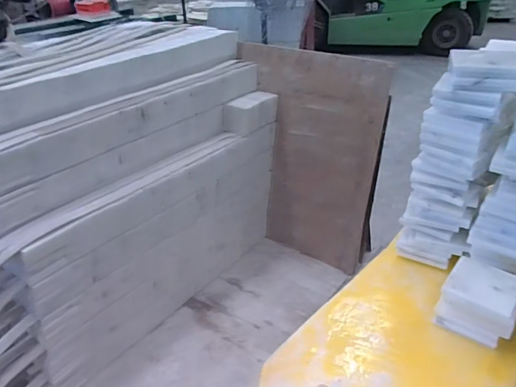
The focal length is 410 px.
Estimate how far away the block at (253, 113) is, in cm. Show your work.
Edge pixels: (223, 124), (277, 100)
True span ≈ 22.7 cm
Span in the image = sqrt((277 - 223)^2 + (124 - 100)^2) = 59 px
Distance = focal length * true span / span in the image = 410 * 22.7 / 59 = 157.7 cm
